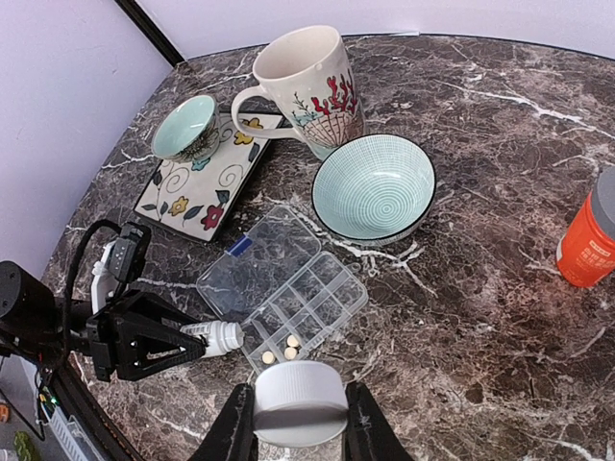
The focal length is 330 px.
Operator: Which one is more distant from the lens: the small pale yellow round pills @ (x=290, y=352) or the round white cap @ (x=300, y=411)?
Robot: The small pale yellow round pills
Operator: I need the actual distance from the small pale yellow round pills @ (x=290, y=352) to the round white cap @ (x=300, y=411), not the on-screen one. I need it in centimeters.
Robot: Approx. 22.9 cm
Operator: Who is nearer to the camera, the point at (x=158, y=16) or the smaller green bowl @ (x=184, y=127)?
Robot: The smaller green bowl @ (x=184, y=127)
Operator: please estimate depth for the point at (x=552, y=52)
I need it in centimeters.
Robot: Approx. 31.9 cm
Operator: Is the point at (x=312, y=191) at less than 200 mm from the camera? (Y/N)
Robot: N
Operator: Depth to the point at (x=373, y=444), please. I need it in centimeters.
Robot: Approx. 6.2 cm
